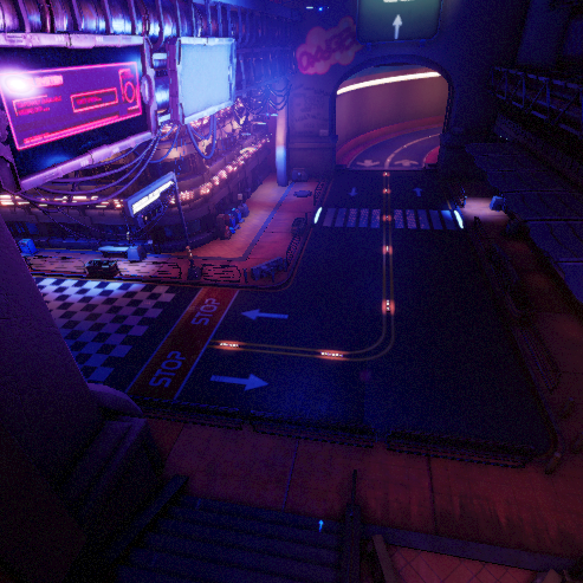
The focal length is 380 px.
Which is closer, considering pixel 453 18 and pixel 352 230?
pixel 352 230

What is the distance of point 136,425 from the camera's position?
36.6 feet

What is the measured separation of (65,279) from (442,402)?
26.8 m

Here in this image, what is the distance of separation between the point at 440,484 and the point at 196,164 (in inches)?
1024

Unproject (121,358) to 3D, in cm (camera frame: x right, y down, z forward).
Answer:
(-915, 368, 2013)

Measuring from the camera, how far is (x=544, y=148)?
27.4m

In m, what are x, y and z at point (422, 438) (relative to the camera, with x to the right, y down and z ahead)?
(5.31, 5.98, 15.01)

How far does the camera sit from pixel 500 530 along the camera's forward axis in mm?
11725

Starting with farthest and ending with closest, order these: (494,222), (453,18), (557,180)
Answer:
(453,18) → (494,222) → (557,180)

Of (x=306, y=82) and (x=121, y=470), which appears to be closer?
(x=121, y=470)

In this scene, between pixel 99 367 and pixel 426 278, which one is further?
pixel 426 278

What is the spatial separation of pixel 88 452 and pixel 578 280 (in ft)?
55.4

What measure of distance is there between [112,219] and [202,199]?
7108 mm

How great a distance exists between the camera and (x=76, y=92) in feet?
34.4

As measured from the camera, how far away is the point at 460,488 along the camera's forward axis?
1295 cm

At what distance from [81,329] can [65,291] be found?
18.3ft

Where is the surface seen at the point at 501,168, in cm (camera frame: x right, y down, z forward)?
(1409, -813, 2587)

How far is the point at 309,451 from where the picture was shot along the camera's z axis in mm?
14534

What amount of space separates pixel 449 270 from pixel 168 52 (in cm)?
2089

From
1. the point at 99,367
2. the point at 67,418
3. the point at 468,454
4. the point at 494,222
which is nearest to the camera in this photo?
the point at 67,418

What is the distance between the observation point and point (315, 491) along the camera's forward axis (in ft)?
43.1

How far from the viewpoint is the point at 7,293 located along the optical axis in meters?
7.56

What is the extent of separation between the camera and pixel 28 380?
8.08 metres
